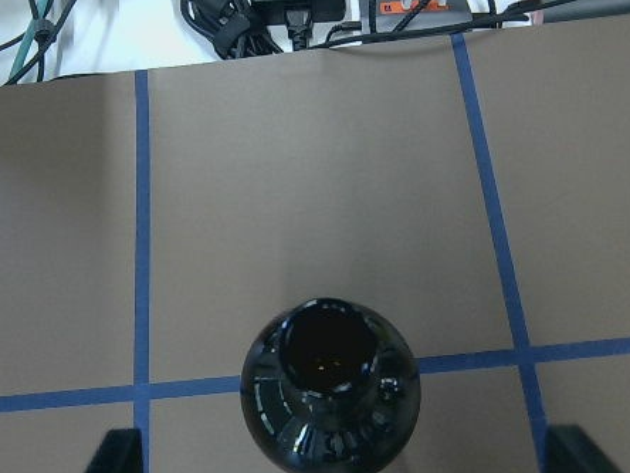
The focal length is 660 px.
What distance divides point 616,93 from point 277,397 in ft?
1.18

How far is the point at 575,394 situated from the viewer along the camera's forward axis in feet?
1.34

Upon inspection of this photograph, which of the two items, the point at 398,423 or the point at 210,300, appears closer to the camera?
the point at 398,423

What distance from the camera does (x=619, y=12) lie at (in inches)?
21.36

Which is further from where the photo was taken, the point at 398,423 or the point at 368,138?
the point at 368,138

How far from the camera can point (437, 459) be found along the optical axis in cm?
40.0

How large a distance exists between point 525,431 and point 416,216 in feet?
0.49

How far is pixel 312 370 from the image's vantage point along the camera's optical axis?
170mm

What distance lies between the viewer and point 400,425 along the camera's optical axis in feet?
0.82

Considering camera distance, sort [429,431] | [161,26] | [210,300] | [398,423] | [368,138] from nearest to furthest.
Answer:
[398,423], [429,431], [210,300], [368,138], [161,26]

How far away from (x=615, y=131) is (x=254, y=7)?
0.31 meters

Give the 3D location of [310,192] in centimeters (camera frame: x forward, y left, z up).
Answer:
(45.7, 0.4, 3.1)

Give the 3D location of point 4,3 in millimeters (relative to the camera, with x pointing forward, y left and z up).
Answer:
(604, 296, 222)

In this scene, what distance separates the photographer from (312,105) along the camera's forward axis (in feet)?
1.57

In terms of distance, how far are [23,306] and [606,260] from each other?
387 millimetres

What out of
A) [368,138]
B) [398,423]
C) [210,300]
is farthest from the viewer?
[368,138]

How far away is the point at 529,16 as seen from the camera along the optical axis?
0.56m

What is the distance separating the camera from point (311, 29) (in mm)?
574

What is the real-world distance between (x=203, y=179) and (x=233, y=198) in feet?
0.09

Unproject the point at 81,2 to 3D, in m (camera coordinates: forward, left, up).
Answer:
(0.599, 0.219, 0.220)

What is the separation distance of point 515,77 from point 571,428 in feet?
1.24

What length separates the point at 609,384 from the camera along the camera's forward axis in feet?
1.35

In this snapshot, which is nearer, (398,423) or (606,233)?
(398,423)
